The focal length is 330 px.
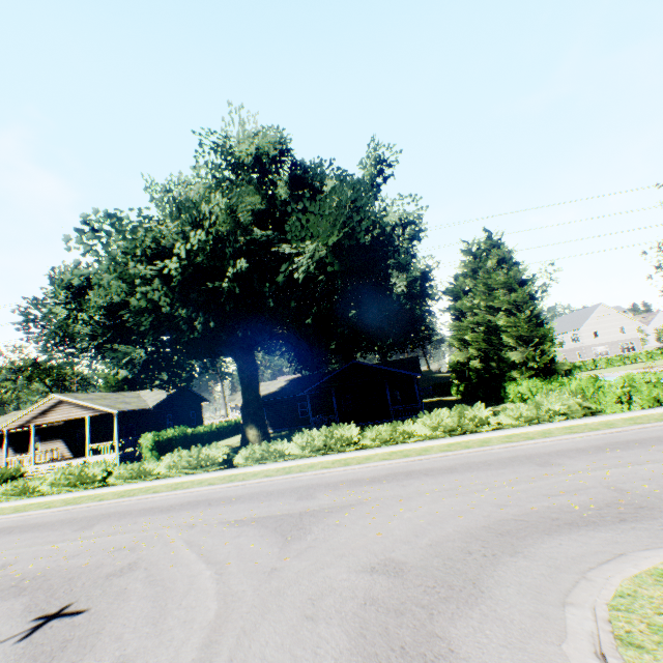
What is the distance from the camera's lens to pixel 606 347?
6531cm

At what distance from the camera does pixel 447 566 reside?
5934mm

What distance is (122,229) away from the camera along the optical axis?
1786cm

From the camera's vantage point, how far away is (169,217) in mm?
21484

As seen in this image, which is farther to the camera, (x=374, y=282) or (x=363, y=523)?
(x=374, y=282)

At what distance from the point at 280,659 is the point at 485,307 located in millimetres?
34209

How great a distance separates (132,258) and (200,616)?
1720cm

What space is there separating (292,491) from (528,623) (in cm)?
910

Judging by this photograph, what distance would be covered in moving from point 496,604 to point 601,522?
11.5 ft

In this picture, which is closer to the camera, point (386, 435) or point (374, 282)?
point (386, 435)

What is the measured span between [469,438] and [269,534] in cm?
1124

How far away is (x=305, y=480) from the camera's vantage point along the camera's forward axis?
13648mm

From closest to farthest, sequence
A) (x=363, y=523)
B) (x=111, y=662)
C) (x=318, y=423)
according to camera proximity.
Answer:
(x=111, y=662) < (x=363, y=523) < (x=318, y=423)

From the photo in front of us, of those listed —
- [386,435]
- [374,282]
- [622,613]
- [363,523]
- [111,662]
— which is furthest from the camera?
[374,282]

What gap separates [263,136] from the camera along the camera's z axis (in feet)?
71.8

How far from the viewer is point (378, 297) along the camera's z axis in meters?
22.6

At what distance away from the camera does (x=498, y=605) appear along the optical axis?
4.76 meters

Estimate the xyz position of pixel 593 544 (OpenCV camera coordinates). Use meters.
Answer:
(4.65, 3.79, 5.89)

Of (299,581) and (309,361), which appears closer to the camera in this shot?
(299,581)

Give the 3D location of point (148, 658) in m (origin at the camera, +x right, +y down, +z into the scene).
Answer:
(-2.65, 4.74, 4.81)

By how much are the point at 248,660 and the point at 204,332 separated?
17.5 m

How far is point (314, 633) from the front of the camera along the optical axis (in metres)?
4.79

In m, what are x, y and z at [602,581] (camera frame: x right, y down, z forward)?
(4.02, 3.71, 4.91)
